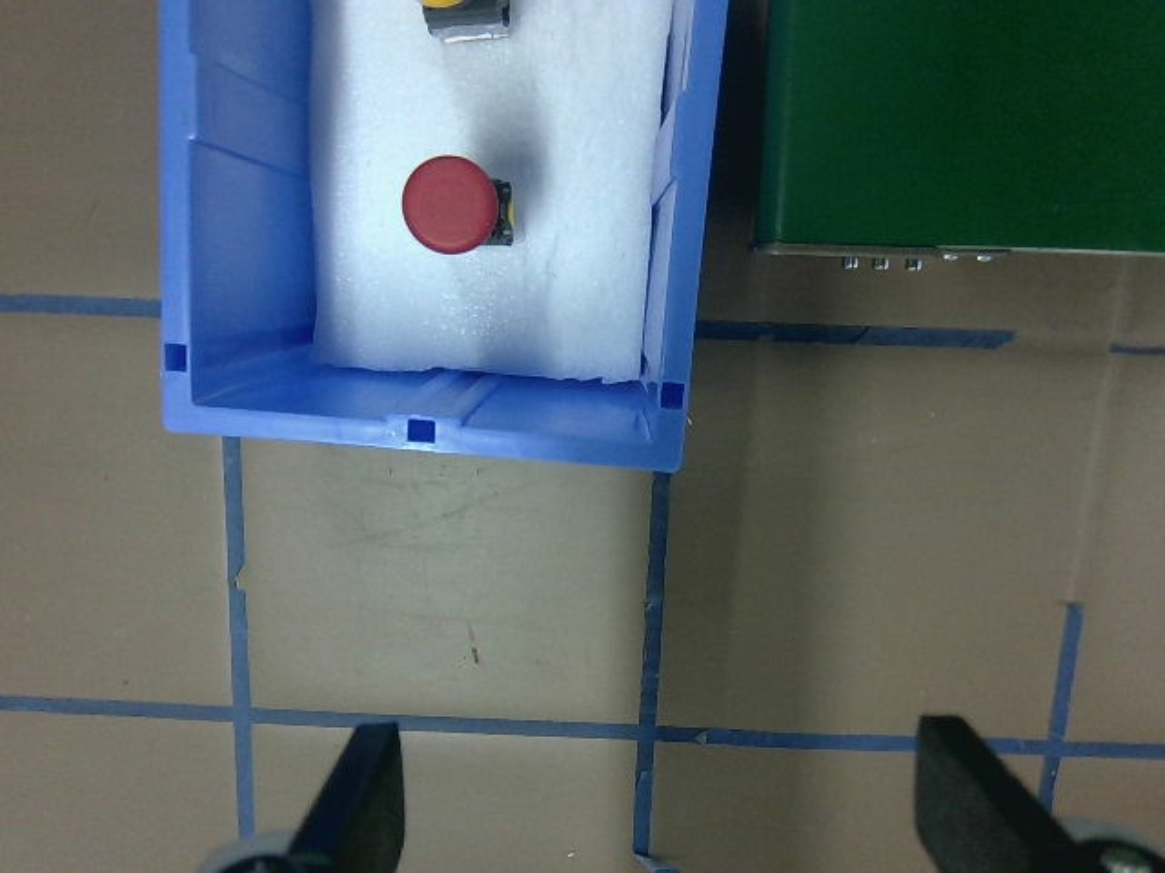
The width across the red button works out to 3.7 centimetres.
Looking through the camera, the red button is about 33.4 centimetres away.
